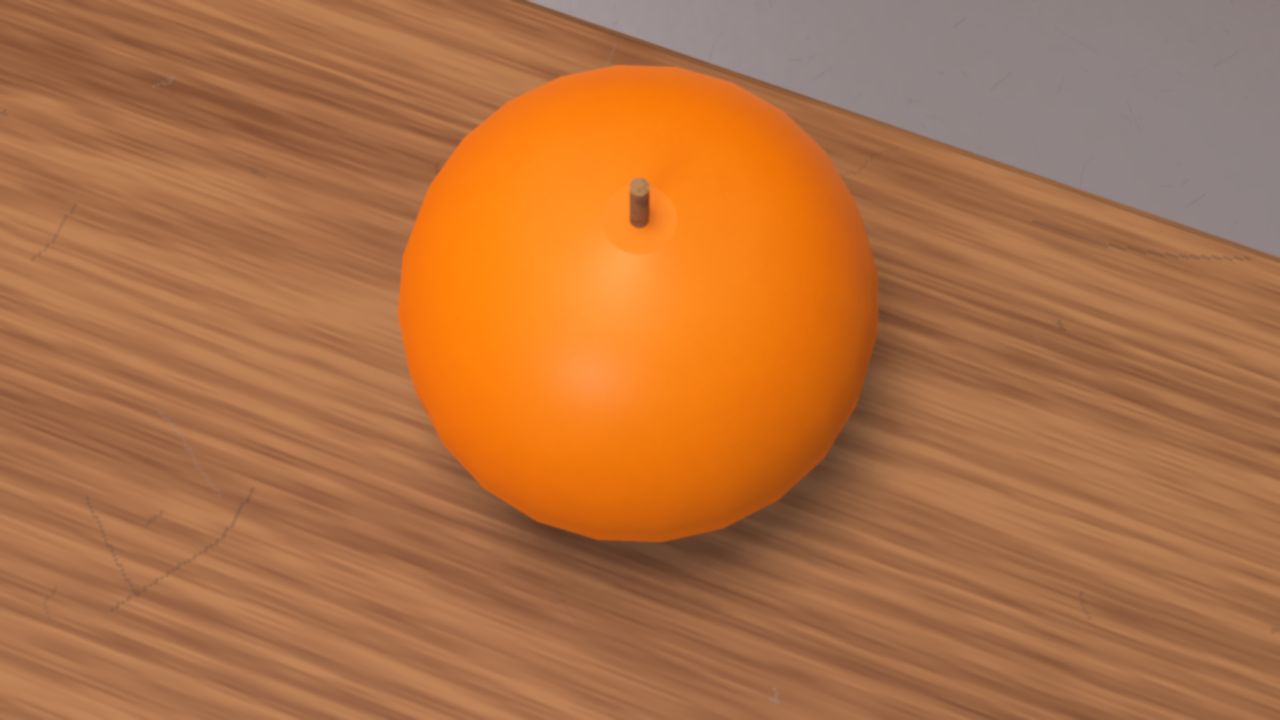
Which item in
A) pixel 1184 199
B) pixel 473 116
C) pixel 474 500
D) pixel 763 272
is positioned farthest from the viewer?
pixel 1184 199

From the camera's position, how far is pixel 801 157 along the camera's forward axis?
272mm

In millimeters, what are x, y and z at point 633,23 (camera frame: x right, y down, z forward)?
(-3, -167, 1019)

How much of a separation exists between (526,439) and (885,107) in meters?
0.77

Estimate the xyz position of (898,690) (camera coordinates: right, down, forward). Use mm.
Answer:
(38, 49, 301)

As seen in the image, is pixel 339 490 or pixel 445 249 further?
pixel 339 490

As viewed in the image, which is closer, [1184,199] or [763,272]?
[763,272]

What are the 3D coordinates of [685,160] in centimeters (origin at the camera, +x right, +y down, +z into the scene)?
(0.6, -2.6, 26.3)

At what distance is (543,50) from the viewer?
0.34 meters

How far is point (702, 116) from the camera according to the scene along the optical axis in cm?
26.8

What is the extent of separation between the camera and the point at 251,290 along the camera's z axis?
321 millimetres

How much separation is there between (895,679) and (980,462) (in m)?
0.04

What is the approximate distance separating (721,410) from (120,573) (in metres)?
0.10

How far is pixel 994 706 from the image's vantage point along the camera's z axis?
0.986ft

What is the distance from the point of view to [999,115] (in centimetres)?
100.4

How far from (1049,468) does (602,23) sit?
2.412 ft

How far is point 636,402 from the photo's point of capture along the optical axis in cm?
25.8

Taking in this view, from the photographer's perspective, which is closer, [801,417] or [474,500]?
[801,417]

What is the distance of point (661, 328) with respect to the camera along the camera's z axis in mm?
256

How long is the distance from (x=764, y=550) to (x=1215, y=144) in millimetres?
751

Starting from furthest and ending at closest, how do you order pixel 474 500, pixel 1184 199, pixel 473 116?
pixel 1184 199 > pixel 473 116 > pixel 474 500

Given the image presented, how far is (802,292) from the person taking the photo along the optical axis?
0.862ft

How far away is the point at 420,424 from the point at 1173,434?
115 mm
